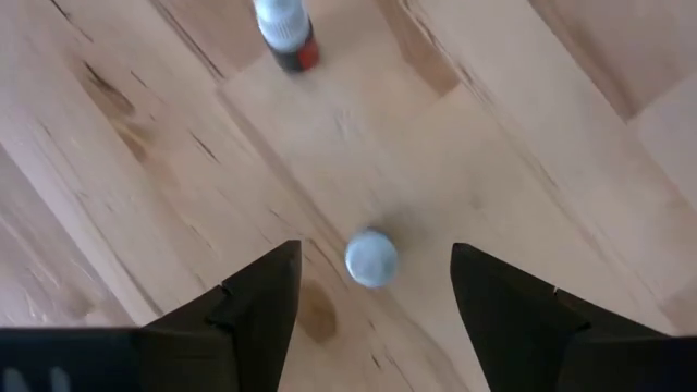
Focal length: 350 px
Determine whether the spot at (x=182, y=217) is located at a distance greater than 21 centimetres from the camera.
No.
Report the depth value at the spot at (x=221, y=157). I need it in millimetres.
155
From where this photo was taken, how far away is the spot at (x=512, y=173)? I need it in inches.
6.0
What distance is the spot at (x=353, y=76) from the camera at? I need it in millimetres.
154
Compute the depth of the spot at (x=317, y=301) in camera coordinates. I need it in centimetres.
15.3
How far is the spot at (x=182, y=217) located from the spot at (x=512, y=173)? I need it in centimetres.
14.5
